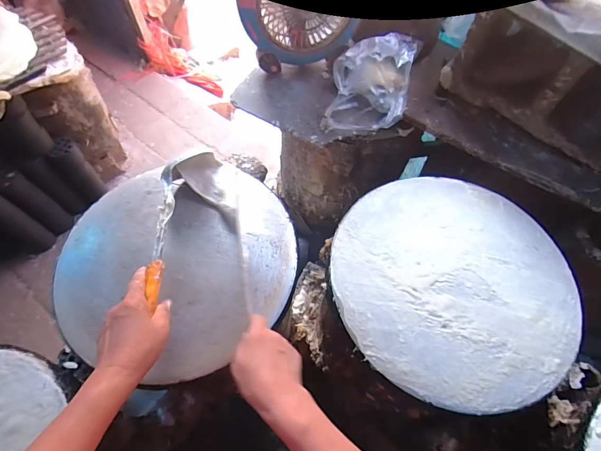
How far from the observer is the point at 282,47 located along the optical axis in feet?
2.38

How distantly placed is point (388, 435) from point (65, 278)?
3.619 ft

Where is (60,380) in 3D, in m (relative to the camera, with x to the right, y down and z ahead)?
(-0.338, 0.218, 0.497)

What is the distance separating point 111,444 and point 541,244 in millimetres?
766

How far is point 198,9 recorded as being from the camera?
238.2 cm

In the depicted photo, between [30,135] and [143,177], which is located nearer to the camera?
[143,177]

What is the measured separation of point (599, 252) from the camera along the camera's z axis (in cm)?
64.2

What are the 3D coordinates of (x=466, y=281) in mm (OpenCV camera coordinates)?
(252, 85, 537)

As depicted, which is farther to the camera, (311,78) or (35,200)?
(35,200)

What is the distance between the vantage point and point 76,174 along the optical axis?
56.79 inches

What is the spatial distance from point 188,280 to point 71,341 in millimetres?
182

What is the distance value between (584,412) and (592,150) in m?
0.44

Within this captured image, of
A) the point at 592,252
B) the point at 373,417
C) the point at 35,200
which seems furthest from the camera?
the point at 35,200

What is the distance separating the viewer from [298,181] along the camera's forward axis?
97.6 centimetres

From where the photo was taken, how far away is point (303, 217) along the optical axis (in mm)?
1115

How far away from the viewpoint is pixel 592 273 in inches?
25.87

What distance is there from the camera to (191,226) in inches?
23.31

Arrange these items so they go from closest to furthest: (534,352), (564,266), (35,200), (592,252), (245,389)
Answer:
(245,389) < (534,352) < (564,266) < (592,252) < (35,200)

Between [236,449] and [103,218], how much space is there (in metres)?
1.00

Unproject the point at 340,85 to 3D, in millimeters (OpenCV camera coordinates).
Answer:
(77, -271, 685)

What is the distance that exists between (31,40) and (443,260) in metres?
1.40

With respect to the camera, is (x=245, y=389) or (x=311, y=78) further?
(x=311, y=78)

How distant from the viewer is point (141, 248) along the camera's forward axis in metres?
0.57
